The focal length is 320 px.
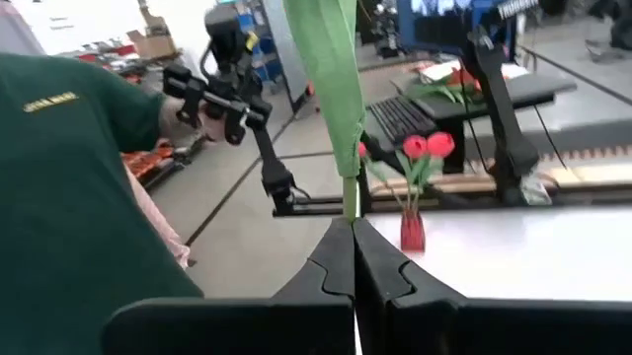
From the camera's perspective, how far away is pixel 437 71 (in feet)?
4.16

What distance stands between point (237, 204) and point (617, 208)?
2672 millimetres

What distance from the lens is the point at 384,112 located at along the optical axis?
1.32 m

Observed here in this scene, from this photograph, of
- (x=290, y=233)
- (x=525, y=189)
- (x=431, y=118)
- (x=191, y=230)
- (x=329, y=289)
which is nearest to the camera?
(x=329, y=289)

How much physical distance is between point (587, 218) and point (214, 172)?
11.802 feet

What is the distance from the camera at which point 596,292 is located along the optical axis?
0.55 metres

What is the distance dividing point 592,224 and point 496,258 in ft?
0.77

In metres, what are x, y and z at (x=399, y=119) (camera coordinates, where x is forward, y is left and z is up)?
(1.208, -0.301, 0.230)

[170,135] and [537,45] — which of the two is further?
[537,45]

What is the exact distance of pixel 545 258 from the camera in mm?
635

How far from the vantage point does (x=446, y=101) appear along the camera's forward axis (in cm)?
113.5

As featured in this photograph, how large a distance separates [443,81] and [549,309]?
127.9cm

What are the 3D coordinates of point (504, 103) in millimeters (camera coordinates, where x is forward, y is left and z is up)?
(710, -413, 174)

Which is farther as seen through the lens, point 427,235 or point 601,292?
point 427,235

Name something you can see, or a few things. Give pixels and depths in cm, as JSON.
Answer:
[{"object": "green stem", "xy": [336, 68], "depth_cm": 9.2}]

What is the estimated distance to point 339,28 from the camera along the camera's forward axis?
3.50 inches

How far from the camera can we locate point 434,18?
1222mm

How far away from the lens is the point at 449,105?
43.30 inches
